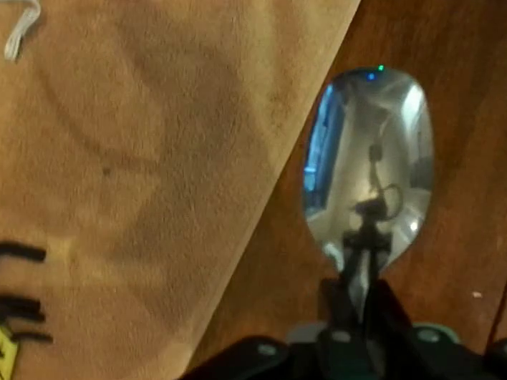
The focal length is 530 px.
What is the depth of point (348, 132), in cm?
16.5
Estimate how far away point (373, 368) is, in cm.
11.0
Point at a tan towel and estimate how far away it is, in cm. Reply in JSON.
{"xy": [97, 151], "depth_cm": 39.1}
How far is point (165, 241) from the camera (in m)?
0.378
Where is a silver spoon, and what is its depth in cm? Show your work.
Position in the image: (368, 169)
Endpoints: (304, 177), (429, 202)
Size in pixels = sqrt((429 - 304)^2 + (202 - 177)^2) = 127 px
Real size ≈ 4.1 cm
Depth = focal length * real size / size in pixels = 530 * 4.1 / 127 = 17.1 cm
